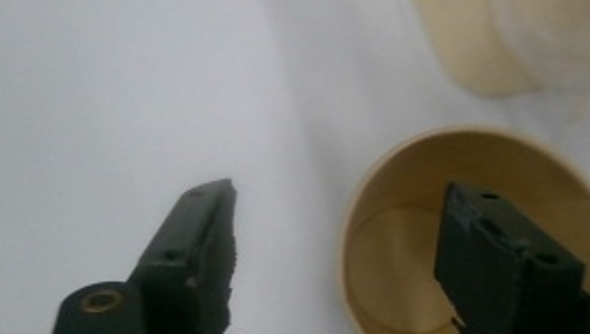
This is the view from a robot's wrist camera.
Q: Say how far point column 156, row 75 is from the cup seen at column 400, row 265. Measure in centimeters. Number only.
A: 14.1
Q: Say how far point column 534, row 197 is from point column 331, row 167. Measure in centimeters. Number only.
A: 9.0
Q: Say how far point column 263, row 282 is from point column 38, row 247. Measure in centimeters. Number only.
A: 10.1
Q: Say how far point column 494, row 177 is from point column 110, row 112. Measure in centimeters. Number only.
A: 16.7
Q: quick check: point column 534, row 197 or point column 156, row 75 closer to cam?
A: point column 534, row 197
